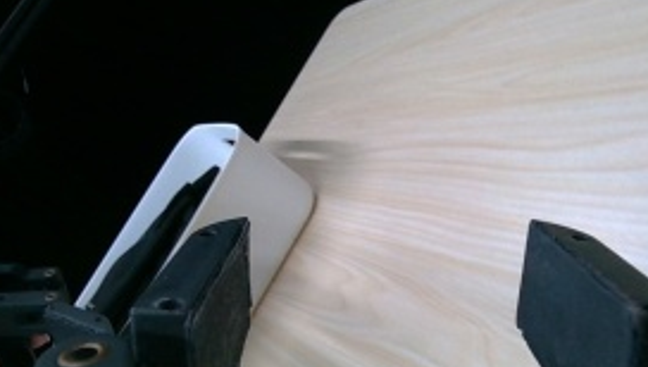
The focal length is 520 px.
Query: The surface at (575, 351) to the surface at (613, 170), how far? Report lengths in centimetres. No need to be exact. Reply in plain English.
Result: Around 20 centimetres.
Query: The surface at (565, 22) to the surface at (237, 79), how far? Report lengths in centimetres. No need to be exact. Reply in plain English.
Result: Around 100 centimetres.
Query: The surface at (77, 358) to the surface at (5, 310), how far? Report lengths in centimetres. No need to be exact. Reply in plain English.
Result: Around 21 centimetres.
